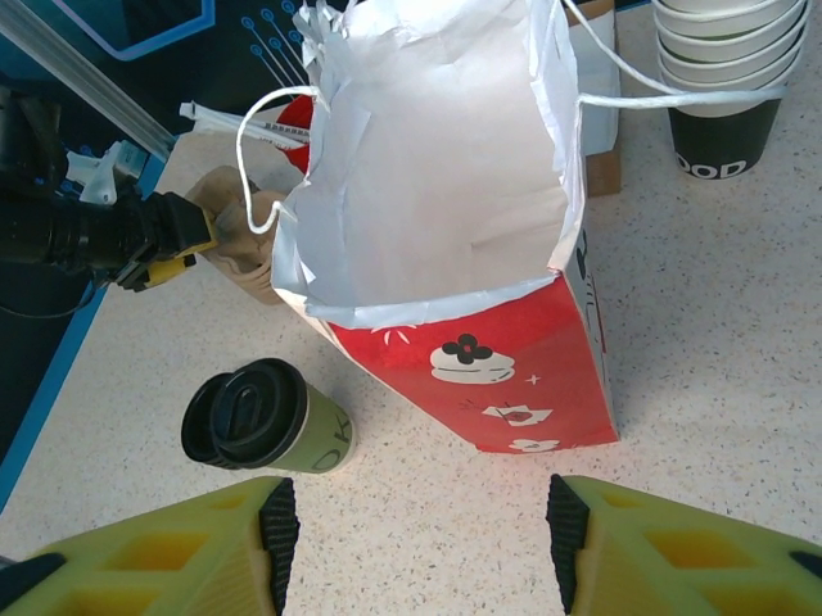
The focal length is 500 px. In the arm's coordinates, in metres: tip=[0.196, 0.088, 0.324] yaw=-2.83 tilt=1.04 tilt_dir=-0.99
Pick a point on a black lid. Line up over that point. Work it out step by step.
Black lid: pixel (258, 410)
Going straight down, the gripper lands at: (612, 570)
Offset right in the image ~ -0.224 m
Offset up in the image ~ 0.111 m
Image right, in the arm's axes = (cos(yaw), sin(yaw)) = (cos(-2.83), sin(-2.83)) = (-0.952, -0.307)
Image up, in the arm's axes = (-sin(yaw), cos(yaw)) = (0.307, -0.952)
Move = offset right * image right + offset up * image up = -0.224 * (-0.952, -0.307) + 0.111 * (0.307, -0.952) = (0.247, -0.037) m
New position = tip + move = (0.196, 0.088) + (0.247, -0.037) = (0.443, 0.051) m
Distance to move = sqrt(0.247**2 + (-0.037)**2) = 0.250 m
Lined up already (within 0.02 m)? 0.250 >= 0.02, so no
